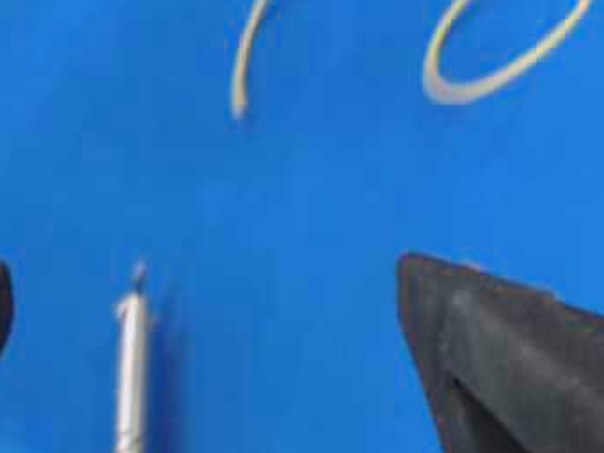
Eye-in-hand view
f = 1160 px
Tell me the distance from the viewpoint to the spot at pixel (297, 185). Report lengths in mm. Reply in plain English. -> Looking through the camera, the spot at pixel (297, 185) is about 403 millimetres away.
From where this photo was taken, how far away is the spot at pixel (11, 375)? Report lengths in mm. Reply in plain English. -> The camera is separated from the spot at pixel (11, 375) by 348 millimetres.
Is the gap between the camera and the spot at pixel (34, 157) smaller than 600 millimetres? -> Yes.
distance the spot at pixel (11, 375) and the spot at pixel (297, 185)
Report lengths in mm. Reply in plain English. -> The distance of the spot at pixel (11, 375) from the spot at pixel (297, 185) is about 119 millimetres.
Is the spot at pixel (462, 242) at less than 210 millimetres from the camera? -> No.
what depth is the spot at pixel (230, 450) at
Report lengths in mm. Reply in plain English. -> The spot at pixel (230, 450) lies at roughly 334 millimetres from the camera.
